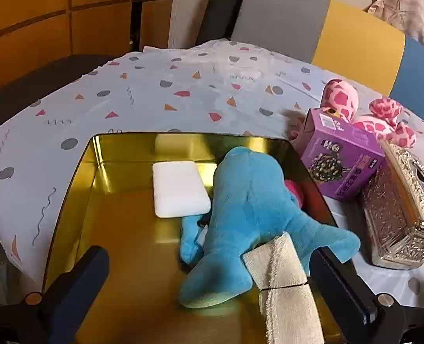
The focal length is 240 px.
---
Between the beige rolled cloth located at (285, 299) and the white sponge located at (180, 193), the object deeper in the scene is the white sponge.
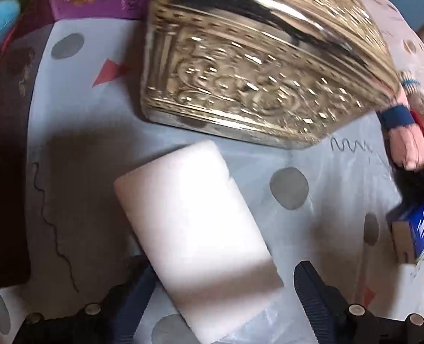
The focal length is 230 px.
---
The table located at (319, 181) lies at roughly sixteen centimetres from the camera.
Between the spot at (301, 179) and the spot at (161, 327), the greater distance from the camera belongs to the spot at (301, 179).
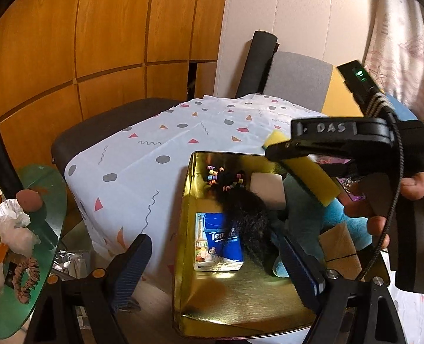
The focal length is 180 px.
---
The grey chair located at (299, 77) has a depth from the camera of eighty-seven centimetres.
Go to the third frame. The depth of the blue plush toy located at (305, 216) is twenty-one centimetres.
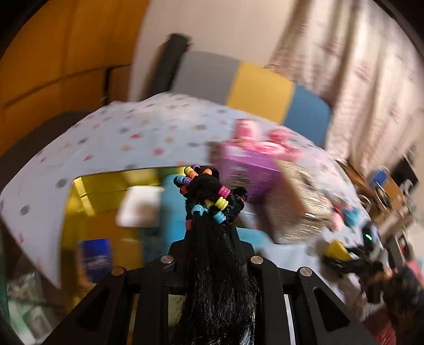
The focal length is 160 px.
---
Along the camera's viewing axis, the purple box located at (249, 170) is thirty-one centimetres out.
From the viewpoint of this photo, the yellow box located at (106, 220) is twenty-four centimetres away.
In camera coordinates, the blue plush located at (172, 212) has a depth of twenty-three centimetres.
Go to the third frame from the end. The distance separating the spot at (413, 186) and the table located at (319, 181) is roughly fourteen centimetres.
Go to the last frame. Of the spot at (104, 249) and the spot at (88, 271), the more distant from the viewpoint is the spot at (104, 249).
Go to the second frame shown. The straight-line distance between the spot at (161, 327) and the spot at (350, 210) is seventeen centimetres.
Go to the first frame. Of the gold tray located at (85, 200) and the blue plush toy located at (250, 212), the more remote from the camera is the gold tray.
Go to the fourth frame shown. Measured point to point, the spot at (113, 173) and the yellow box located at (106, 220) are nine centimetres apart.
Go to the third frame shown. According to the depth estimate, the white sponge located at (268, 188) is twenty-eight centimetres from the camera.
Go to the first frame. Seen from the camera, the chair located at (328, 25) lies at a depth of seventy-eight centimetres.
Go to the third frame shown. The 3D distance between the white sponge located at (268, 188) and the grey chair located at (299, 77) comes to ninety-four centimetres.
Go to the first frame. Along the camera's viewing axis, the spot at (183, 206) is twenty-five centimetres out.
